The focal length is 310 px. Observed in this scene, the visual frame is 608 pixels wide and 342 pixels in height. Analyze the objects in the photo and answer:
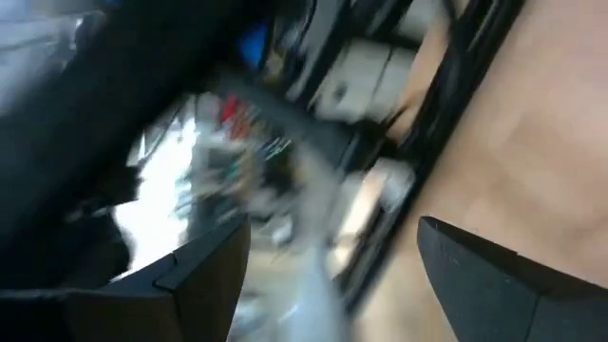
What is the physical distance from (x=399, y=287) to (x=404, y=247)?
6.6 cm

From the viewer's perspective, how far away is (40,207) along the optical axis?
155 millimetres

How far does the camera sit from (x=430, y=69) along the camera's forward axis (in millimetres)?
490

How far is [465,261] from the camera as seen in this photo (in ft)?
0.260

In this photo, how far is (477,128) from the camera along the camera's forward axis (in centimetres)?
38.3

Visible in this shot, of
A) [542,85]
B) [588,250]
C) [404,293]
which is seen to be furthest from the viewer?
[404,293]

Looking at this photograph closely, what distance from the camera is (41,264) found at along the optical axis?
6.05 inches

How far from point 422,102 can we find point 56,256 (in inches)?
18.42

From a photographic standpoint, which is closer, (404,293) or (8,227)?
(8,227)

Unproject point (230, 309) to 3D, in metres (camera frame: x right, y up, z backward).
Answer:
(-0.022, -0.039, -0.087)

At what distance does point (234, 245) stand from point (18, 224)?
5.31 inches

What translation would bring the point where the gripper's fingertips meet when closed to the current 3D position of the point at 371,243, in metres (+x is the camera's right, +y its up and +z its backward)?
(0.114, -0.114, -0.479)

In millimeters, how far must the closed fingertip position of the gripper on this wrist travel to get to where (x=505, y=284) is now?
55

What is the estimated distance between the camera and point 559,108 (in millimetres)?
285

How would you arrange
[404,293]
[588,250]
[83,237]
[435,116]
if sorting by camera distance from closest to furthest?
[83,237] → [588,250] → [435,116] → [404,293]

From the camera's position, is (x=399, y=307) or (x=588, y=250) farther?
(x=399, y=307)

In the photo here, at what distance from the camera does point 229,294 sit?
0.282 ft

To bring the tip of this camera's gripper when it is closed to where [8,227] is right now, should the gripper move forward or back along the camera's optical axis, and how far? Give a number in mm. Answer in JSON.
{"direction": "forward", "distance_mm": 37}

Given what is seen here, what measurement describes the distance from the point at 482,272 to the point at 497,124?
34.3cm

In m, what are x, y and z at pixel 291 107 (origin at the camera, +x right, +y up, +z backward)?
(-0.022, 0.091, -0.426)

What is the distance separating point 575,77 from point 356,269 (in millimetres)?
484

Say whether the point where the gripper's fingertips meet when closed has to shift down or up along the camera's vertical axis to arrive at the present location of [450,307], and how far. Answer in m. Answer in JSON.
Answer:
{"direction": "down", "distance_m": 0.019}

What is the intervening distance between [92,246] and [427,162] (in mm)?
420

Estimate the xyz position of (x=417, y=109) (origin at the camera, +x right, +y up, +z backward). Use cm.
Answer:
(17.4, 10.1, -48.3)

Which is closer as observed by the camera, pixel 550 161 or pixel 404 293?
pixel 550 161

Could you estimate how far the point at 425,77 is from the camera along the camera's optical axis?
50.2cm

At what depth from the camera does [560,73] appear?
11.36 inches
